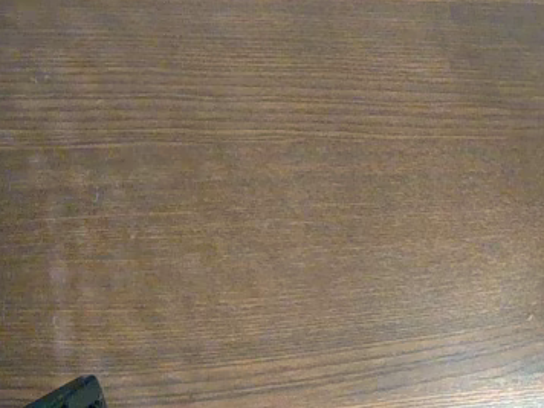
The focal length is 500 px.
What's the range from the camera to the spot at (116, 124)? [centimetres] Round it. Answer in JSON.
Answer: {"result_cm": 35}
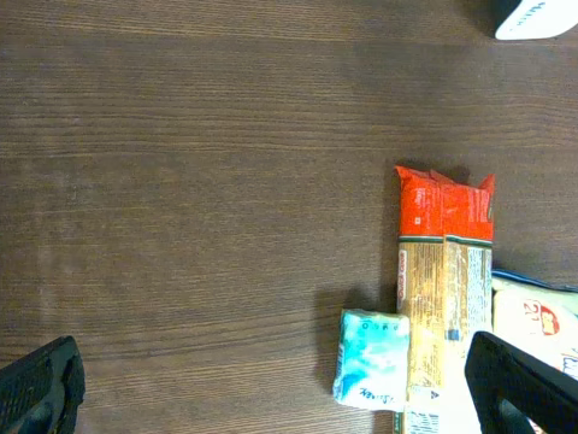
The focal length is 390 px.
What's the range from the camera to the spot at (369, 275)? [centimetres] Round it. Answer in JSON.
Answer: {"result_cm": 35}
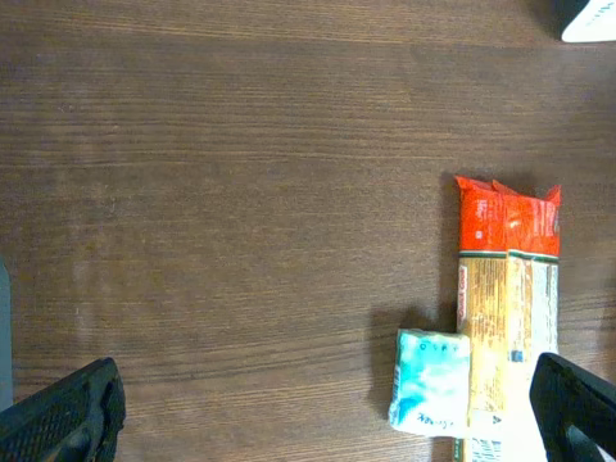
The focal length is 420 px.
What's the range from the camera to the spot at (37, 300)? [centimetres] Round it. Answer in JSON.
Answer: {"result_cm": 31}
